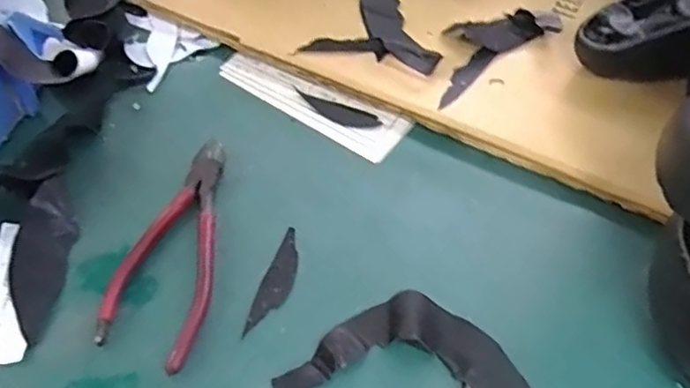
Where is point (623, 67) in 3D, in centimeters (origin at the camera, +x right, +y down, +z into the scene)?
(21.7, -9.9, 49.1)

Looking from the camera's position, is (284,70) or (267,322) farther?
(284,70)

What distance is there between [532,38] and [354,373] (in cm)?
32.1

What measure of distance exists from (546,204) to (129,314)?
0.276m

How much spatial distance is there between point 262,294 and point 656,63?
1.146 ft

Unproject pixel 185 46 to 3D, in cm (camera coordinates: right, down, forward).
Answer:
(-12.6, -11.7, 49.8)

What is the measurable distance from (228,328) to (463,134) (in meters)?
0.215

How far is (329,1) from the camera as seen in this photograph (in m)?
0.537

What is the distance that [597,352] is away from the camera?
0.371 m

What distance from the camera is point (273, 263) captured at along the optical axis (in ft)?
1.286

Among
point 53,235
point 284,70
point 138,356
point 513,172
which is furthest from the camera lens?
point 284,70

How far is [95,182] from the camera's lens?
0.422 meters

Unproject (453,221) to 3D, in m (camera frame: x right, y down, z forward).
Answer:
(0.071, 0.018, 0.412)

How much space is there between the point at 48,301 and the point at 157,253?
0.218ft

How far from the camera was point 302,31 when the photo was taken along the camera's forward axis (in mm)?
508

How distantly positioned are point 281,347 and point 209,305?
5.0 cm

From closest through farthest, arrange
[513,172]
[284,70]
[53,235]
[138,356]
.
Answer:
[138,356]
[53,235]
[513,172]
[284,70]

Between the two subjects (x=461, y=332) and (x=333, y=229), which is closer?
(x=461, y=332)

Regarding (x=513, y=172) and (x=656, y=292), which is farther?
(x=513, y=172)

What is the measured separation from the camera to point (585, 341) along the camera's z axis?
37.5 cm

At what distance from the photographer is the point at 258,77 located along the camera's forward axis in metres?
0.493

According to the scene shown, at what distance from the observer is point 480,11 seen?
0.542 meters

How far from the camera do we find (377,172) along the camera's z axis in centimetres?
43.7
